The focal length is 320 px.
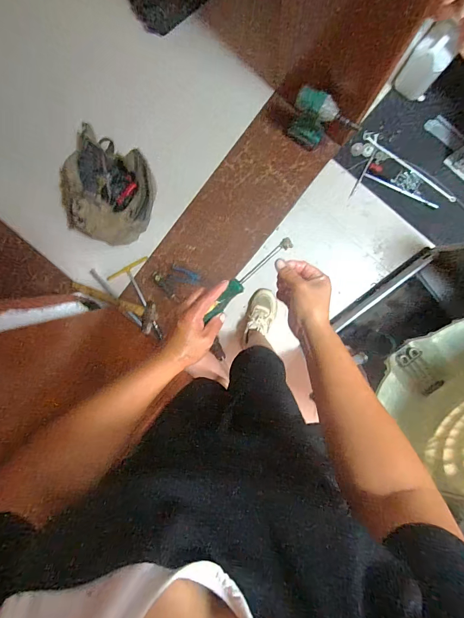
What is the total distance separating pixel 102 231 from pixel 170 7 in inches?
27.36

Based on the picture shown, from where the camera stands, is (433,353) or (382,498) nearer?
(382,498)

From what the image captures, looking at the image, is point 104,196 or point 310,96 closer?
point 310,96

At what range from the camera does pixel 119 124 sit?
1123 millimetres

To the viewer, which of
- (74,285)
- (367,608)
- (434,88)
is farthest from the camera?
(74,285)

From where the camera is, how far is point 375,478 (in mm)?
311

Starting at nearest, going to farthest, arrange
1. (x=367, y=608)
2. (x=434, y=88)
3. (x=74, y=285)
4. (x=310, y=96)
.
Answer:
(x=367, y=608) → (x=310, y=96) → (x=434, y=88) → (x=74, y=285)

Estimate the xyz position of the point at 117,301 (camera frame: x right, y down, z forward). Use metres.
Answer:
(-0.421, -0.029, 1.187)

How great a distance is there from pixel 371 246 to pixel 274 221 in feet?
1.13

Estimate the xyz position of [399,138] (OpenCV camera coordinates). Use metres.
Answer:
(0.517, -0.527, 0.998)

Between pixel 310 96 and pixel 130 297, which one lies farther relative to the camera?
pixel 130 297

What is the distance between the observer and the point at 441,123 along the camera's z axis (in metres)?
0.95

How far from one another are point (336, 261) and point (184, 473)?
0.86 metres

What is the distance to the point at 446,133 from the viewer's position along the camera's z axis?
37.72 inches

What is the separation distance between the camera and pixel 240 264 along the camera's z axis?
117.1 cm

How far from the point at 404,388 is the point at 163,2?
1346mm

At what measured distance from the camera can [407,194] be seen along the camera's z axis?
1.04 metres

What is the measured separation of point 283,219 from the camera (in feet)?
3.67

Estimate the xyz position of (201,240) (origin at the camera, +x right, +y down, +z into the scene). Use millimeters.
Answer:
(-110, -246, 1155)

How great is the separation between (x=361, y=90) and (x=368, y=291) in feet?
2.00

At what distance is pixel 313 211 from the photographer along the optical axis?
43.62 inches

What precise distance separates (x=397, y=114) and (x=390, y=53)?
16.4 cm

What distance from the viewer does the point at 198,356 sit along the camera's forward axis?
1.461 feet
